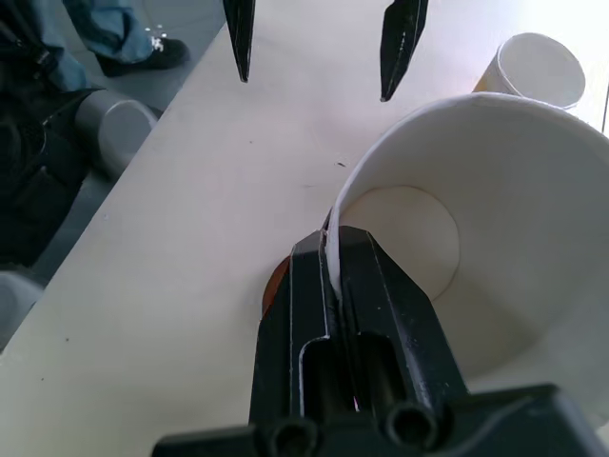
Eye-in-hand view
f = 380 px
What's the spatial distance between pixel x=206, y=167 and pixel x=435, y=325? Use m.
Estimated: 0.265 metres.

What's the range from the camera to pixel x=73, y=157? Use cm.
42.2 centimetres.

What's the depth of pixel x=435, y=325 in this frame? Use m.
Around 0.061 metres.

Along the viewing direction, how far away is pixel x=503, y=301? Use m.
0.124 metres, roughly.

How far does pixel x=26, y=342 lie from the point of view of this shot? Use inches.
9.2 inches from the camera.

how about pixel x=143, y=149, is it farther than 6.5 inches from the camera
Yes.

